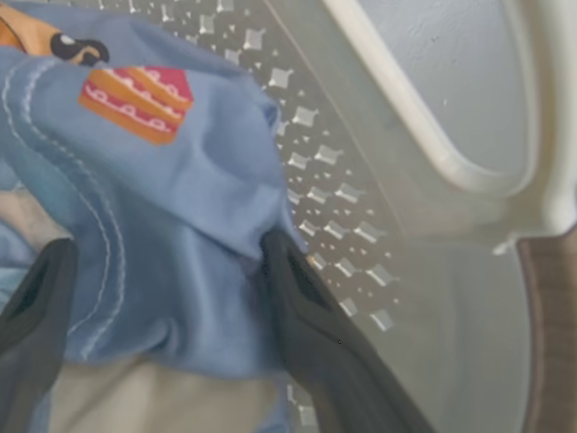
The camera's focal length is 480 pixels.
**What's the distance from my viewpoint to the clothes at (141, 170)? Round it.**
8 cm.

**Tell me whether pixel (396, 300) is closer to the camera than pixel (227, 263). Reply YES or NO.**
NO.

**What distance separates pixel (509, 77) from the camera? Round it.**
29 cm.

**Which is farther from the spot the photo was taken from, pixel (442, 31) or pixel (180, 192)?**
Pixel (442, 31).

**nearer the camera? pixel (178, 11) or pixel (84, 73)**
Pixel (84, 73).

